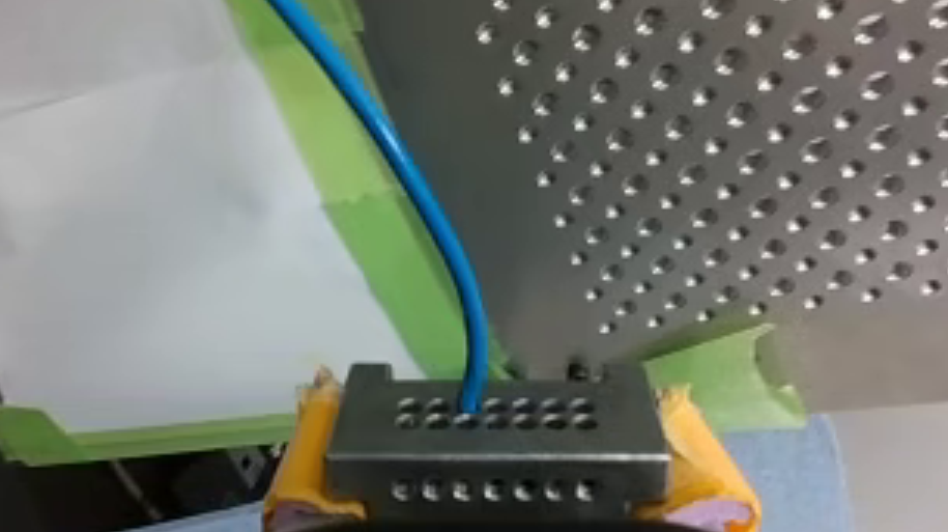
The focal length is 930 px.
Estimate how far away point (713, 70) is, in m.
0.296
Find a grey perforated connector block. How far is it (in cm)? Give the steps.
Pixel: (554, 455)
Opposite edges: (334, 441), (663, 441)
Apparent span = 663 - 334 = 329 px
Real span: about 3.8 cm
Depth = focal length * real span / apparent span = 930 * 3.8 / 329 = 10.7 cm
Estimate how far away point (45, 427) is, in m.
0.539
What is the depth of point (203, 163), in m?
0.367
